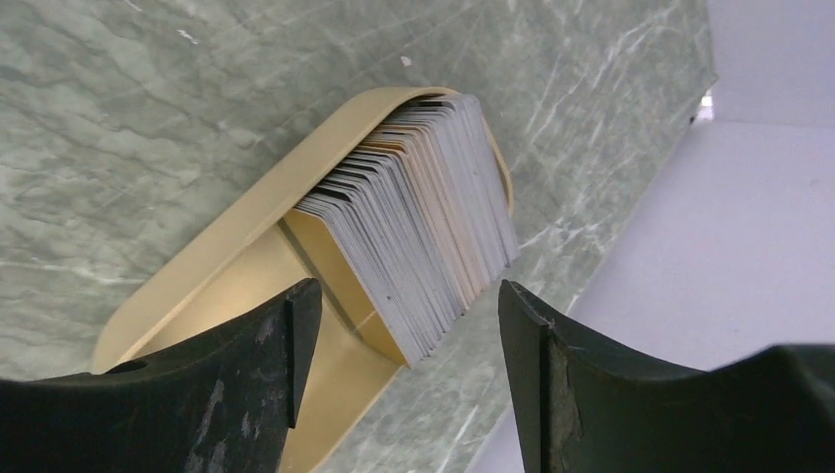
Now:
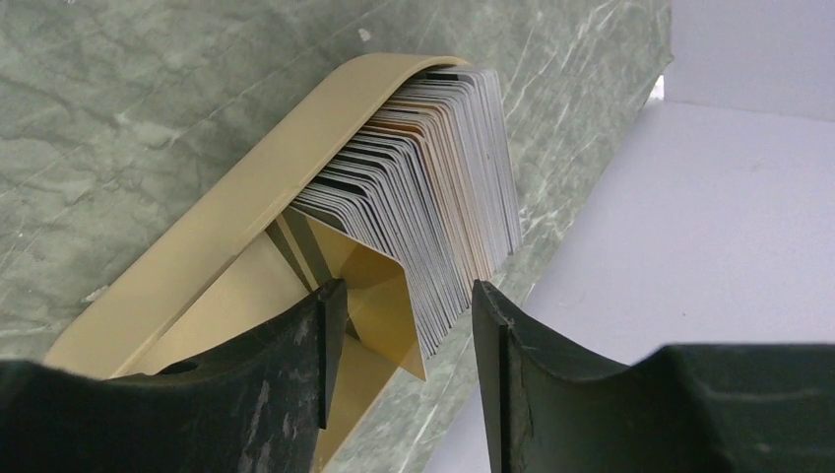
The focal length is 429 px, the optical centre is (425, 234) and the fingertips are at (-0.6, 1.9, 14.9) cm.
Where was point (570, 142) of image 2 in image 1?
[607, 157]
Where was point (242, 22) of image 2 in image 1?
[310, 53]
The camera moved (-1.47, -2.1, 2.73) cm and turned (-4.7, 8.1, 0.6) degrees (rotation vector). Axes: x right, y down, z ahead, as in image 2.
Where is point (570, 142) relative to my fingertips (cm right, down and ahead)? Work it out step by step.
Match in image 1: (607, 157)
Lens distortion: small
Without the rotation = (607, 157) rotated by (4.7, -8.1, -0.6) degrees = (541, 123)
Parallax in x = 541 − 570 = -29 px
Pixels from centre = 541 − 425 = 116 px
Depth = (focal length × move right − pixels from centre × move ahead) / parallax = (429 × (-1.47) − 116 × 2.73) / (-29) = (-630.63 − 316.68) / (-29) = -947.31 / (-29) = 32.7 cm
Right of the camera = (x − centre x) × depth / focal length = (570 − 425) × 32.7 / 429 = 11.1 cm
Down from the camera = (y − centre y) × depth / focal length = (142 − 234) × 32.7 / 429 = -7.0 cm
Offset = (right, down, depth) − fingertips = (11.1, -7.0, 32.7) − (-0.6, 1.9, 14.9) = (11.7, -8.9, 17.8) cm
Between the fingers? no
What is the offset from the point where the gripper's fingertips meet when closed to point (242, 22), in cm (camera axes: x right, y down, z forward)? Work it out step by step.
Match in image 1: (310, 53)
Lens distortion: small
Without the rotation = (310, 53) rotated by (4.7, -8.1, -0.6) degrees = (233, 1)
Parallax in y = 1 − 22 = -21 px
Pixels from centre = 1 − 234 = -233 px
Depth = (focal length × move down − pixels from centre × move ahead) / parallax = (429 × (-2.1) − (-233) × 2.73) / (-21) = (-900.9 − (-636.09)) / (-21) = -264.81 / (-21) = 12.6 cm
Right of the camera = (x − centre x) × depth / focal length = (242 − 425) × 12.6 / 429 = -5.4 cm
Down from the camera = (y − centre y) × depth / focal length = (22 − 234) × 12.6 / 429 = -6.2 cm
Offset = (right, down, depth) − fingertips = (-5.4, -6.2, 12.6) − (-0.6, 1.9, 14.9) = (-4.8, -8.1, -2.3) cm
Between the fingers? no
